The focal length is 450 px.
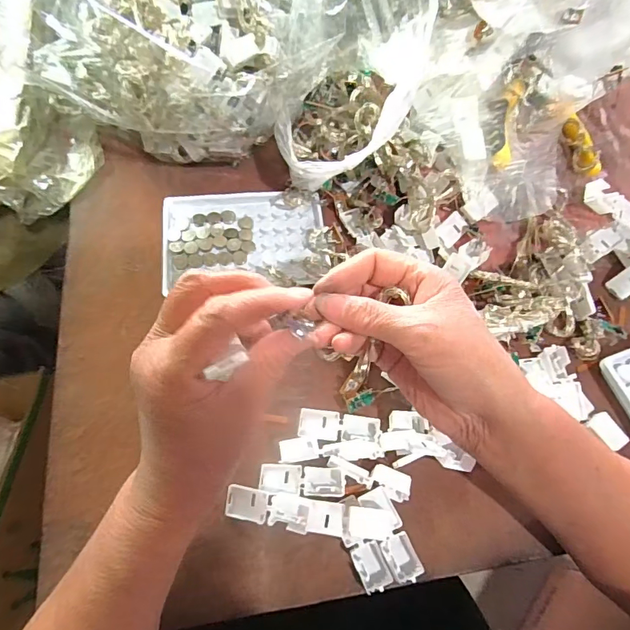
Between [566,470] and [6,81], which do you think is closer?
[566,470]

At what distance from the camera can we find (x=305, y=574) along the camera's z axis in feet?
0.905

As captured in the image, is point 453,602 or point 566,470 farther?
point 453,602

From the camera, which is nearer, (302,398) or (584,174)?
(302,398)

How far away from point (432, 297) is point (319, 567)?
0.180 meters

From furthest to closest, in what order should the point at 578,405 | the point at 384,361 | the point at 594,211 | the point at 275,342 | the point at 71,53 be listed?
the point at 71,53 > the point at 594,211 > the point at 578,405 > the point at 384,361 > the point at 275,342

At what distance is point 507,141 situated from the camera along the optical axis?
351 mm

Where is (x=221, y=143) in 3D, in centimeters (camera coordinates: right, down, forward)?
(-7.5, -13.8, 36.5)

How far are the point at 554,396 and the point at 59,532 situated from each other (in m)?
0.349

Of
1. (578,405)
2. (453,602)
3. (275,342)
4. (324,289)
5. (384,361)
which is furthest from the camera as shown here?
(453,602)

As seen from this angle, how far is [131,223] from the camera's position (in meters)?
0.377

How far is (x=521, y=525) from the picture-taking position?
11.68 inches

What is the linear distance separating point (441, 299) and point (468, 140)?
18.1 centimetres

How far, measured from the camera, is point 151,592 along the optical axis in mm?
231

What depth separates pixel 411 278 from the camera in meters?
0.250

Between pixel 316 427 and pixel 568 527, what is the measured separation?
0.159 meters

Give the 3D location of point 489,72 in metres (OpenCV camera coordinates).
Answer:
(0.142, -0.197, 0.365)

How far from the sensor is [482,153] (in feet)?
1.157

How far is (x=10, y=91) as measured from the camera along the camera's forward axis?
382 millimetres

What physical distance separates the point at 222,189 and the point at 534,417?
0.311 metres

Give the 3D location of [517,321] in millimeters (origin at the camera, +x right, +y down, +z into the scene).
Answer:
(155, 5, 342)

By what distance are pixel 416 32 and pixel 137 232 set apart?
26.7 cm

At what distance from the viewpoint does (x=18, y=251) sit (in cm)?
46.3
